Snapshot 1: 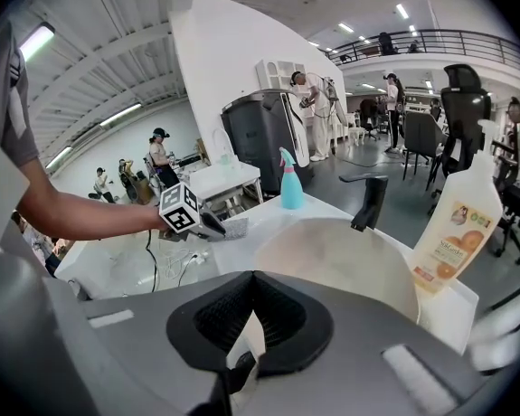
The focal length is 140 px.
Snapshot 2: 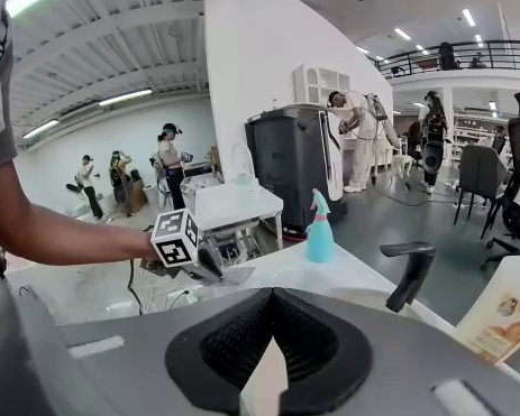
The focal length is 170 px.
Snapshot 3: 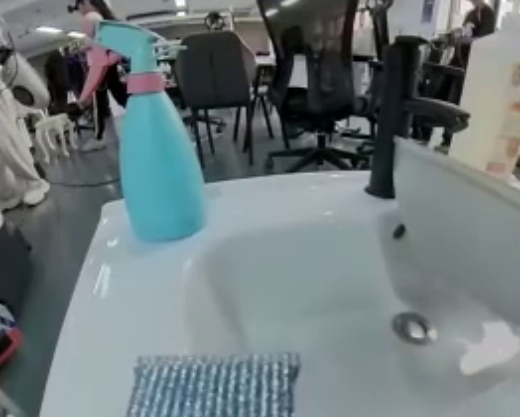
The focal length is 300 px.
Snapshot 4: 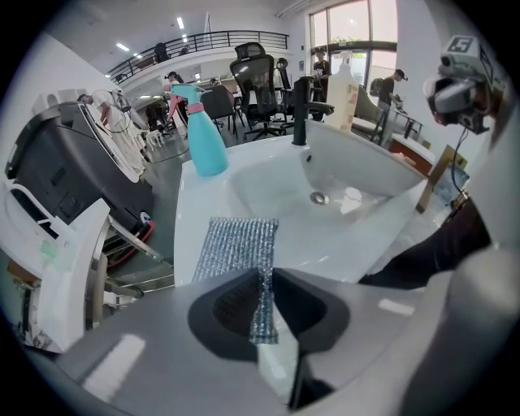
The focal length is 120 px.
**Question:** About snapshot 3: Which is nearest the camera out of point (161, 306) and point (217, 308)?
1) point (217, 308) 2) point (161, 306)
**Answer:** 2) point (161, 306)

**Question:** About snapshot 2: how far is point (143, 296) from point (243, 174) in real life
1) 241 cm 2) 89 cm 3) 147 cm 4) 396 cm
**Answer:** 3) 147 cm

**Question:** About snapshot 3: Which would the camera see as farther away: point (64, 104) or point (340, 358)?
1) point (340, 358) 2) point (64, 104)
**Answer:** 2) point (64, 104)

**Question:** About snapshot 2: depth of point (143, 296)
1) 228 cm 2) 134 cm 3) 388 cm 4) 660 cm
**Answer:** 2) 134 cm

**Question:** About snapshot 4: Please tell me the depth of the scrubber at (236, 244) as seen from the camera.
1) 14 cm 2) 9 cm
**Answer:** 1) 14 cm

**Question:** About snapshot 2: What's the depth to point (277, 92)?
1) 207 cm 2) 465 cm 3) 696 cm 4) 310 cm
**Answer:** 1) 207 cm

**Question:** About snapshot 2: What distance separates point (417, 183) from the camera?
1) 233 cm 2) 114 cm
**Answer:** 1) 233 cm

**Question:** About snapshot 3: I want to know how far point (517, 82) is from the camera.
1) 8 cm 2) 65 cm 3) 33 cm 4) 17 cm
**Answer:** 3) 33 cm

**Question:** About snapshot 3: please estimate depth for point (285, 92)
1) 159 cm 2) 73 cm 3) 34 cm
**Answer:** 1) 159 cm

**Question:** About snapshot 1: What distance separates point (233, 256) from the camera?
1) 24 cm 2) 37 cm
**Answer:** 2) 37 cm

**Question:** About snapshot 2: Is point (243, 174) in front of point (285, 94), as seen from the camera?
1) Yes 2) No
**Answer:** 1) Yes

